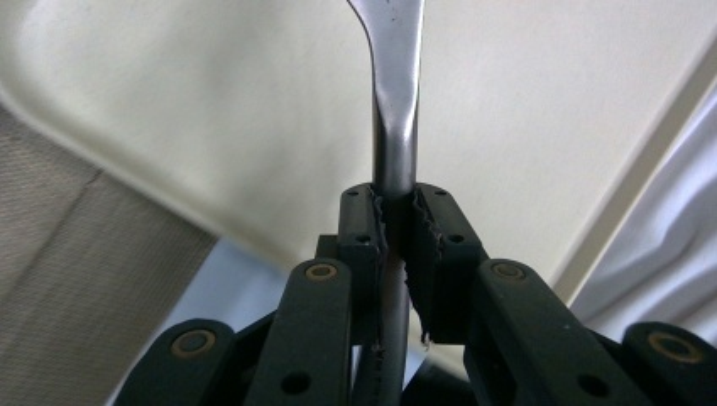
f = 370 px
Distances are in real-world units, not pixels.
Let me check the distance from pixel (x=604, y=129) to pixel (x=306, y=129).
156 millimeters

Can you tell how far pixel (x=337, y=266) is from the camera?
72 millimeters

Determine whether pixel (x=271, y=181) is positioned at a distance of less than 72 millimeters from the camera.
nope

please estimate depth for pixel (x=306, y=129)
157 millimeters

